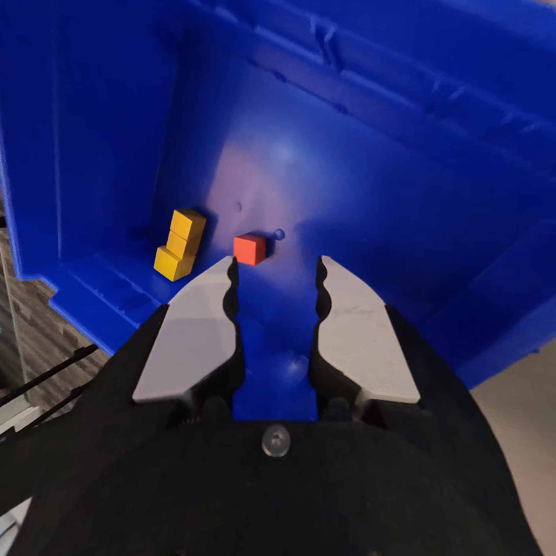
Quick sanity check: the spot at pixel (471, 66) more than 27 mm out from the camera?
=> yes
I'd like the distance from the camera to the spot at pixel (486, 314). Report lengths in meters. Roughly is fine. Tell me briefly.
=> The camera is separated from the spot at pixel (486, 314) by 0.13 m.
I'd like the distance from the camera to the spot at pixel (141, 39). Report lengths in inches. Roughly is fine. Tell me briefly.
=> The z-distance from the camera to the spot at pixel (141, 39) is 6 in.
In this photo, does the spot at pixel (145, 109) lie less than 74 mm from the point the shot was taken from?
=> no
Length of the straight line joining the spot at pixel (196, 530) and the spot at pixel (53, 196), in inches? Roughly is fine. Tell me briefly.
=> distance from the spot at pixel (196, 530) to the spot at pixel (53, 196) is roughly 8 in
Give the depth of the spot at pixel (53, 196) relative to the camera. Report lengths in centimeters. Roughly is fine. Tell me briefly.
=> The spot at pixel (53, 196) is at a depth of 16 cm.
